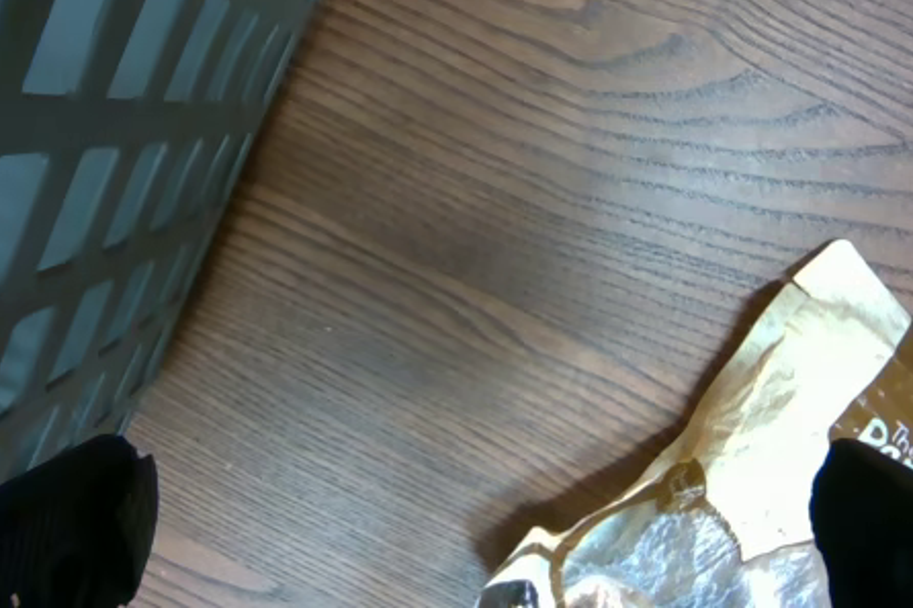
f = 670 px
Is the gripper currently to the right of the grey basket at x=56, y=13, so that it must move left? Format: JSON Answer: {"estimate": true}
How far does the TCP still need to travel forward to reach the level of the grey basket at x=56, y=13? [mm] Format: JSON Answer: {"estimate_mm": 29}
